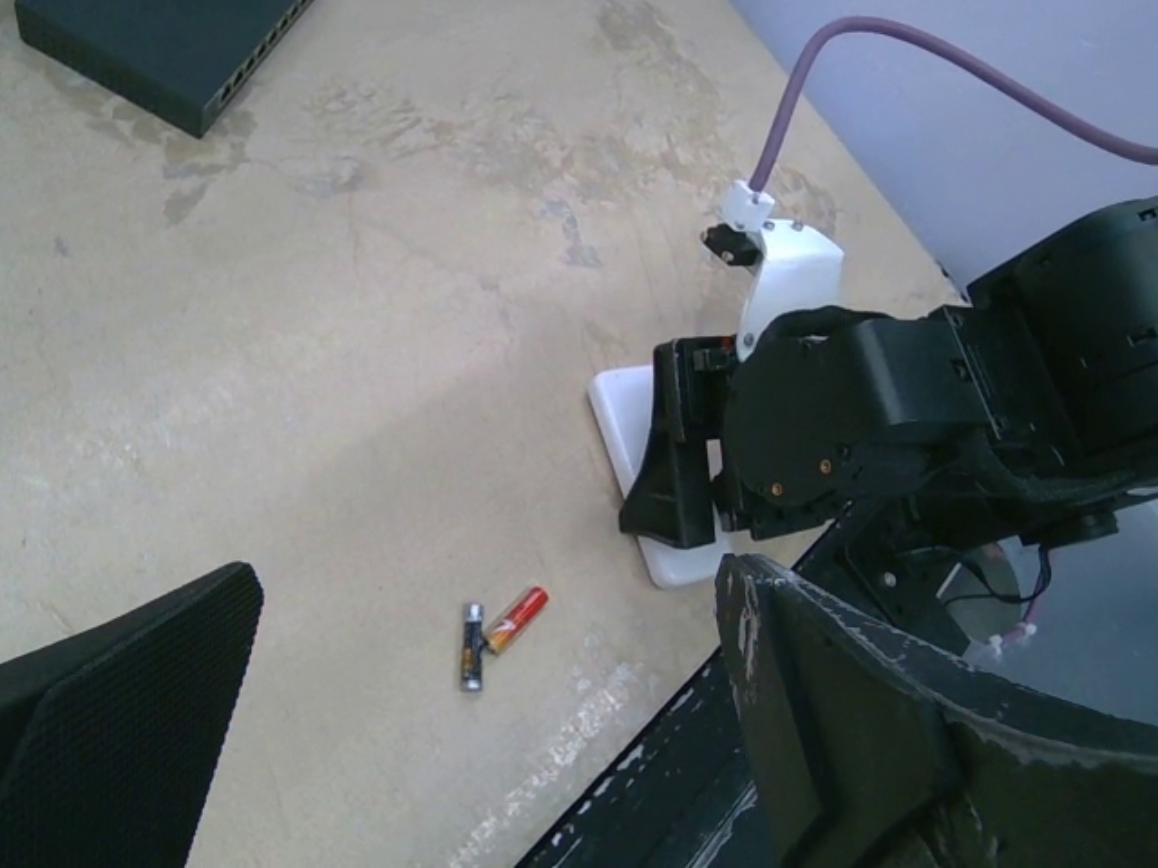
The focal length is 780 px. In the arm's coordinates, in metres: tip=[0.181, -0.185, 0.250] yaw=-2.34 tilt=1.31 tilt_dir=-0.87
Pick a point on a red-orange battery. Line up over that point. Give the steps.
Red-orange battery: at (529, 604)
Going straight down, the gripper lands at: (306, 709)
Offset right in the picture ≈ 0.104 m
Offset up in the picture ≈ 0.058 m
Picture right, in the arm's axes = (cos(yaw), sin(yaw)) = (cos(-2.34), sin(-2.34)) = (-0.696, -0.718)
Picture up, in the arm's axes = (-sin(yaw), cos(yaw)) = (0.718, -0.696)
Move = offset right × picture right + offset up × picture up = 0.104 × (-0.696, -0.718) + 0.058 × (0.718, -0.696) = (-0.031, -0.115) m
Target = tip + move = (0.181, -0.185) + (-0.031, -0.115) = (0.150, -0.300) m
Distance to move = √((-0.031)² + (-0.115)²) = 0.119 m
Lined up already (within 0.02 m)? 0.119 ≥ 0.02, so no
